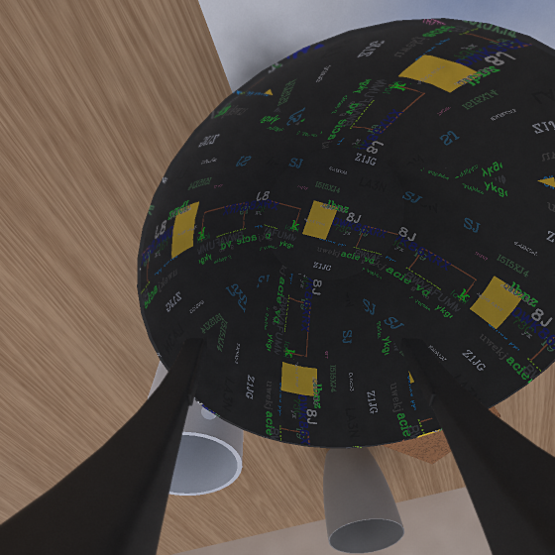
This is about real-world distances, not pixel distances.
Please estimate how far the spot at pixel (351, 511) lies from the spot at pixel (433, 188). 26.8 cm
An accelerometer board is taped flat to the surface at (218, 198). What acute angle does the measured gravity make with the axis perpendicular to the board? 57 degrees
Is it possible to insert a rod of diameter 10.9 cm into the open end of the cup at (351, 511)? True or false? false
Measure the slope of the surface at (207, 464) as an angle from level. 90 degrees
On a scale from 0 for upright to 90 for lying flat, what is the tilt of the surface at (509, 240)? 27 degrees
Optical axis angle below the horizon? 58 degrees
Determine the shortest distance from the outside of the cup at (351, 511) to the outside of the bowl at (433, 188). 14.9 cm
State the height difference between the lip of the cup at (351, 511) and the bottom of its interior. 6.9 cm
